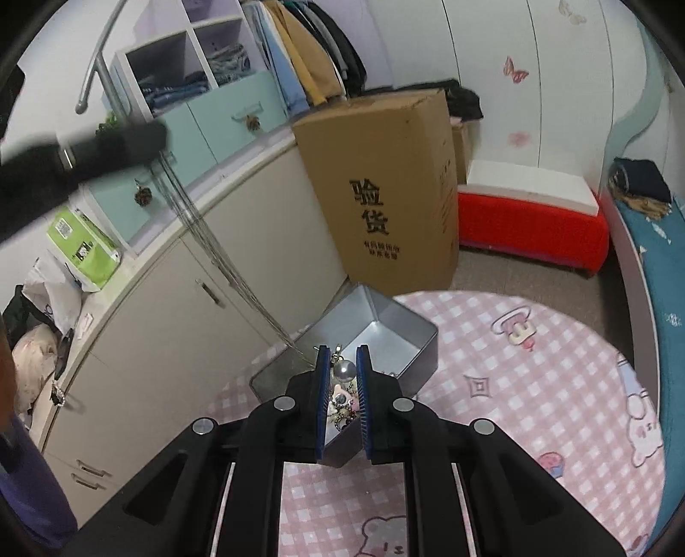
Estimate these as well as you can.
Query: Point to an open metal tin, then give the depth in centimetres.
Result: (398, 339), 27cm
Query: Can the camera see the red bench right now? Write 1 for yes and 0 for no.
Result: 1
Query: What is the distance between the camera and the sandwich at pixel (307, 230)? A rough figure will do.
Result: not visible
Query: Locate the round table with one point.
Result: (535, 386)
